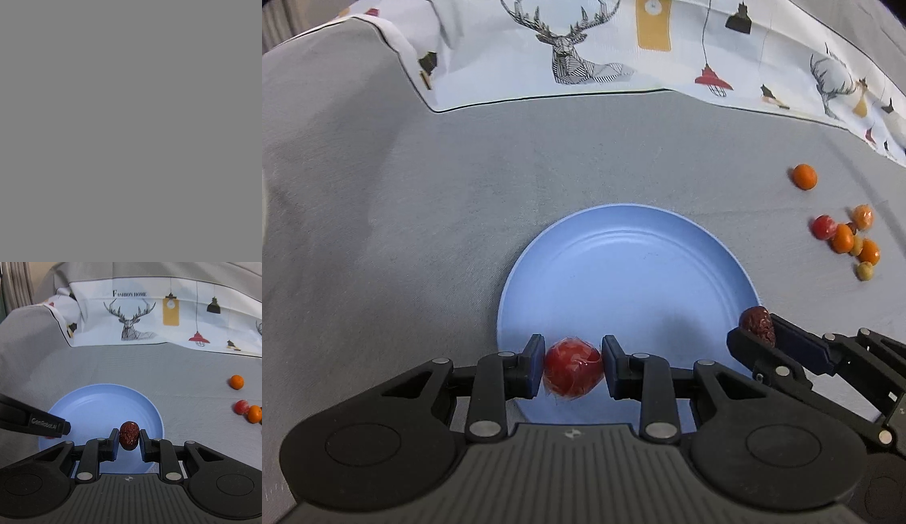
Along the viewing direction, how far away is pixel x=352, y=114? Seen from the camera, pixel x=352, y=114 lies at a depth of 17.9cm.
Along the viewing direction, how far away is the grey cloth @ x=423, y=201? Seen from the camera, the grey cloth @ x=423, y=201 lies at a depth of 24.7cm.
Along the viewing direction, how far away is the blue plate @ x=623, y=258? Seen from the camera, the blue plate @ x=623, y=258 lies at a depth of 23.5cm.
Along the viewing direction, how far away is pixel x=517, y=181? Seen from the camera, pixel x=517, y=181 lies at a depth of 27.5cm.
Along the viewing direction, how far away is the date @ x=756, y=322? Seen from the camera, the date @ x=756, y=322 lies at a depth of 14.7cm.
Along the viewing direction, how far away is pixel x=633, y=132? Seen from the camera, pixel x=633, y=132 lies at a depth of 32.2cm.
